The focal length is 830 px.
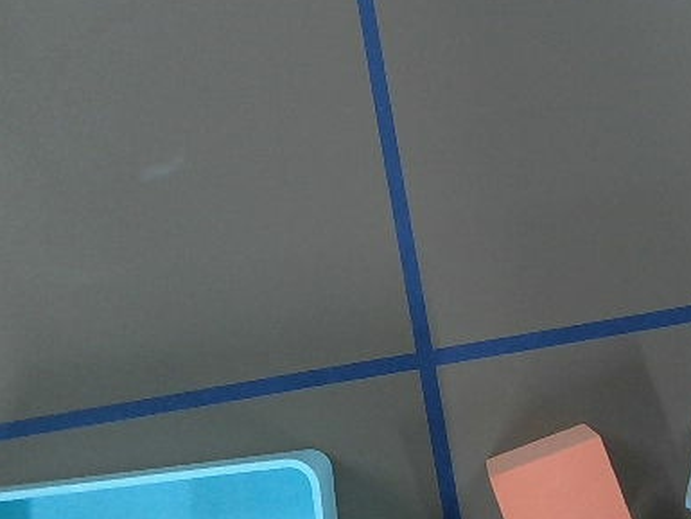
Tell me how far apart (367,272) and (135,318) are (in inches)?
5.67

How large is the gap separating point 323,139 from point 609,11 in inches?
7.67

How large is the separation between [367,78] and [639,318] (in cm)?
22.3

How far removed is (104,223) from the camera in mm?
531

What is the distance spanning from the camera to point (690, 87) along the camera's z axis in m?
0.493

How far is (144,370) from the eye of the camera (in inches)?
20.51

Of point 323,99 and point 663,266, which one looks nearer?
point 663,266

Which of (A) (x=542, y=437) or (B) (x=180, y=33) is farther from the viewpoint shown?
(B) (x=180, y=33)

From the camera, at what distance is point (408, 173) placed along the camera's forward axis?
1.674 ft

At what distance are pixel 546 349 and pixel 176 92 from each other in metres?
0.278

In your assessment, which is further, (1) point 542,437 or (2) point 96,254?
(2) point 96,254

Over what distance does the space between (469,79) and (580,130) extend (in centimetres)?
7.5

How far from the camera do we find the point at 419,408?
498 millimetres

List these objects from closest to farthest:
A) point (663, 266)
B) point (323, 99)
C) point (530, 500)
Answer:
point (530, 500) → point (663, 266) → point (323, 99)

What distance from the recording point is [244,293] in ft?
1.696

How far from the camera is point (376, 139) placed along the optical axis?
514mm

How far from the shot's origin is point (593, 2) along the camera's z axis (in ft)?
1.653

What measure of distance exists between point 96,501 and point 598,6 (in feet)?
1.409

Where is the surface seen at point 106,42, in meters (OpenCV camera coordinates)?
(-0.150, -0.138, 0.540)

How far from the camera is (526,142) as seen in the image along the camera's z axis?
0.503m

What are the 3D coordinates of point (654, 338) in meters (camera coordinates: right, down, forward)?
(0.184, 0.047, 0.485)

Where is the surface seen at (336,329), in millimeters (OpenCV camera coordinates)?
(-5, 42, 509)

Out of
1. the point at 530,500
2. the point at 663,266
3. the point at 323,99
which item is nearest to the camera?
the point at 530,500
